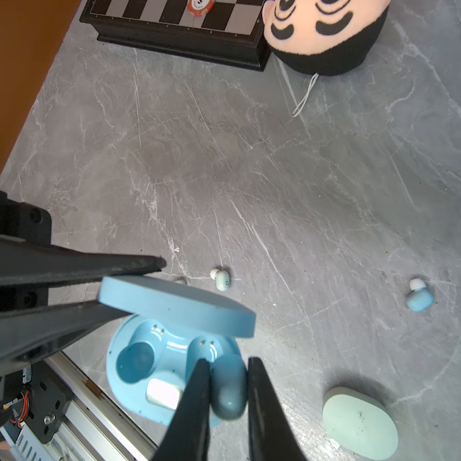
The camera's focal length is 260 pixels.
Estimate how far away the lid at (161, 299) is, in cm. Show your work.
True span ≈ 5.2 cm
Edges: (101, 285), (254, 322)
Apparent span = √((254 − 101)² + (322 − 285)²) = 157 px
Distance = focal length × true span / apparent span = 260 × 5.2 / 157 = 8.6 cm
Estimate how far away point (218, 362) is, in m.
0.090
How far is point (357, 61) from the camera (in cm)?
26.6
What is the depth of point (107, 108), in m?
0.413
